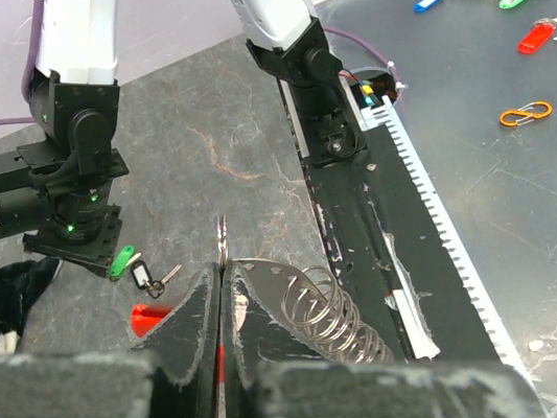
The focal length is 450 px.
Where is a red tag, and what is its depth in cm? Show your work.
Pixel: (538, 36)
Edge pixels: (521, 53), (550, 24)
Apparent size = √((550 − 521)² + (53 − 24)²) = 41 px
Actual size ≈ 5.2 cm
Distance = focal length × actual size ÷ apparent size = 450 × 5.2 ÷ 41 = 57.1 cm
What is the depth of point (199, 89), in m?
0.761
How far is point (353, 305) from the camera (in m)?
0.446
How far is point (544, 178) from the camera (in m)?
0.450
